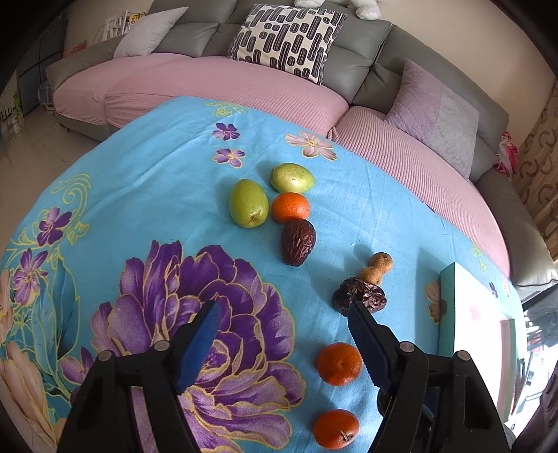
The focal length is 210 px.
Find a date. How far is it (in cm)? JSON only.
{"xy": [298, 241], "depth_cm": 18.7}
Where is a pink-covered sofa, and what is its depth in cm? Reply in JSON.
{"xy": [216, 84], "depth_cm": 41.1}
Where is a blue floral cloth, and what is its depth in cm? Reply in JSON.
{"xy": [146, 181], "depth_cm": 19.6}
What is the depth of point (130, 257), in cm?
15.1
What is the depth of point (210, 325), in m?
0.10
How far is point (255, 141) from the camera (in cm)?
28.3
